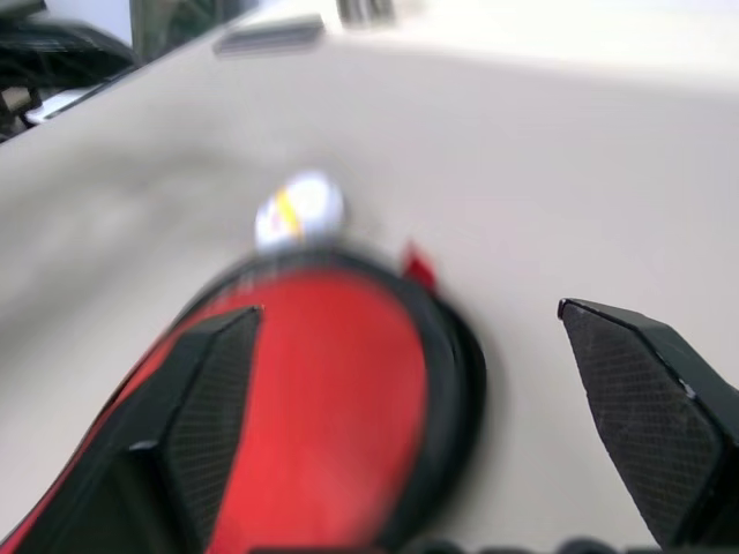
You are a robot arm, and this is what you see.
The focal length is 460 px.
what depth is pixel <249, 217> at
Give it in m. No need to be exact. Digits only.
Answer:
0.33
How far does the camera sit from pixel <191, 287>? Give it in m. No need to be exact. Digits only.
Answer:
0.29
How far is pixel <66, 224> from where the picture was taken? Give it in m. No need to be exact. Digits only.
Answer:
0.37
